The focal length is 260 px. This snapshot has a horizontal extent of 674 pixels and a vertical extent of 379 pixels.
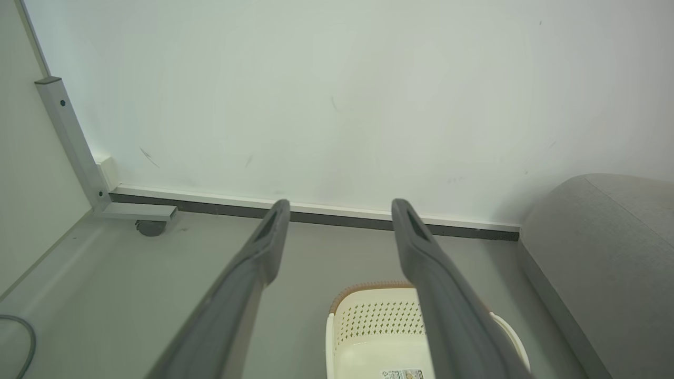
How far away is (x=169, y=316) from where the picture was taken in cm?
49.7

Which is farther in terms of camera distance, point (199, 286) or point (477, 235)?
point (477, 235)

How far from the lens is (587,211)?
0.518m

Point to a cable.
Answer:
(32,340)

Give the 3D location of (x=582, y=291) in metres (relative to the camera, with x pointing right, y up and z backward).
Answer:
(0.495, -0.182, -0.492)

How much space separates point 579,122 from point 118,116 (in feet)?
3.667

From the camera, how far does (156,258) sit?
23.40 inches

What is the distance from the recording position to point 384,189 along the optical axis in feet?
2.313

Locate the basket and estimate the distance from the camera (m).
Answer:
(368,327), 0.510 m

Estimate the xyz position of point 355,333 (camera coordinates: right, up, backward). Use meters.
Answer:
(0.036, -0.264, -0.506)

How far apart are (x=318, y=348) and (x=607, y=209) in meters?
0.640

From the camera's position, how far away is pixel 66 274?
526mm

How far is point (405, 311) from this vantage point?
50.7cm

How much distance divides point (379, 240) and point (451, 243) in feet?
0.741

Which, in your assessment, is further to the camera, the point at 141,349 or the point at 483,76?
the point at 483,76

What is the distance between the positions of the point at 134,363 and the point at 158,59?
1.940 feet

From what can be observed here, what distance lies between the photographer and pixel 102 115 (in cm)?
57.4

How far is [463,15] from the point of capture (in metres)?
0.489
